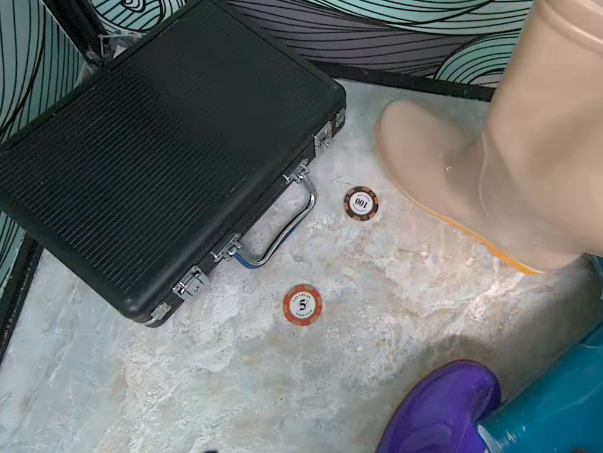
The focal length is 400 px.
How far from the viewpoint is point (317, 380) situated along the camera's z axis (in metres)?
0.401

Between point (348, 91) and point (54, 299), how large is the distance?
1.248ft

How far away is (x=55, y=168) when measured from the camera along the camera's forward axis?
433mm

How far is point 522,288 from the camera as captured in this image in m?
0.410

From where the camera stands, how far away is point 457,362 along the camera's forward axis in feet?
1.187

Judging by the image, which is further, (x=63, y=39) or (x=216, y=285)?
(x=63, y=39)

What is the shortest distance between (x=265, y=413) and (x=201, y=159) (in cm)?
23.8

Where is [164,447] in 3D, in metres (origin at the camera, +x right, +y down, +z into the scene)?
(-0.119, 0.188, 0.397)

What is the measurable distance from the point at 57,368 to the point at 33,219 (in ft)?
0.429

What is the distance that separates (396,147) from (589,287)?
27.5 cm

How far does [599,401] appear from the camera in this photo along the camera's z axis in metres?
0.302

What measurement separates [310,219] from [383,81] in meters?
0.218

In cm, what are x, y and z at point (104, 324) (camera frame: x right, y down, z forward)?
(-18.3, 9.0, 44.1)

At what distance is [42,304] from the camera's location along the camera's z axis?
1.487 ft

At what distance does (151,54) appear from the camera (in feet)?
1.564

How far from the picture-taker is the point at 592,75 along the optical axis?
0.565ft

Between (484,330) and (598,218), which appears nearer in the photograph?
(598,218)

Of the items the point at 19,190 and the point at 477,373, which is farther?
the point at 19,190

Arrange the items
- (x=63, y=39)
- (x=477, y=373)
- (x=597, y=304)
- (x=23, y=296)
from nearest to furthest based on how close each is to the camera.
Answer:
(x=477, y=373) → (x=597, y=304) → (x=23, y=296) → (x=63, y=39)

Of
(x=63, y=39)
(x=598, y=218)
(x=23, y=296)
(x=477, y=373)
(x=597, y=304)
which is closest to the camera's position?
(x=598, y=218)

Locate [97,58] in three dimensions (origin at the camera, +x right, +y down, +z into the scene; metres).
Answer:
(-0.255, -0.205, 0.603)

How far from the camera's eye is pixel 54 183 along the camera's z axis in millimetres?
428

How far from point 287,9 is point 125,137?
0.233m
